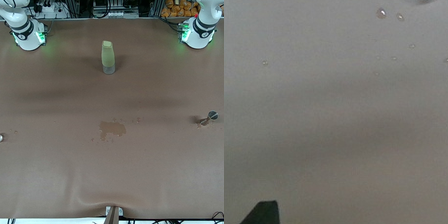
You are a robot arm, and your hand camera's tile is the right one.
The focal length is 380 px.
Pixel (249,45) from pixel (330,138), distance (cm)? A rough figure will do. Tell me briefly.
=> Estimated: 21 centimetres.
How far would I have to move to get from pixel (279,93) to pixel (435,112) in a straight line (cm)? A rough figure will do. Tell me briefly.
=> approx 27 centimetres
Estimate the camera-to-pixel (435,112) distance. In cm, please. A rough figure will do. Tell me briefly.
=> About 64 centimetres.
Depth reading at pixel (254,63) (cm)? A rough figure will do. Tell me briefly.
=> Estimated at 69 centimetres.
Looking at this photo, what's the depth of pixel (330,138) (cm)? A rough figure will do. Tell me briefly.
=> It's 69 centimetres away.
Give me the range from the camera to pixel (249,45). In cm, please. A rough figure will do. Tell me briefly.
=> Estimated at 68 centimetres.
